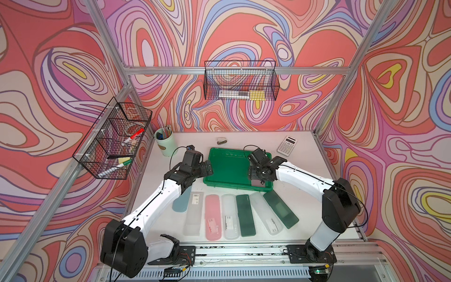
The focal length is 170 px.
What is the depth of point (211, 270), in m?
0.72
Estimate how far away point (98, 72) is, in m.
0.75
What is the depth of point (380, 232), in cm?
75.0
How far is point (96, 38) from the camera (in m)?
0.74
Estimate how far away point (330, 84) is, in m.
1.00
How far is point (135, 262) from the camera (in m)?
0.41
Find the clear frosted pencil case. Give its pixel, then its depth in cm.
(192, 225), 83.5 cm
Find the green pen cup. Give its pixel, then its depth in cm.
(165, 138), 99.7 cm
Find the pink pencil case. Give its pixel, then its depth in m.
(213, 202), 0.906 m
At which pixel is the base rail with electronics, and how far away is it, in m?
(240, 262), 0.739 m
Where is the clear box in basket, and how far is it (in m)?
(244, 94), 0.838 m
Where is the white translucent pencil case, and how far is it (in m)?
(230, 229), 0.811 m
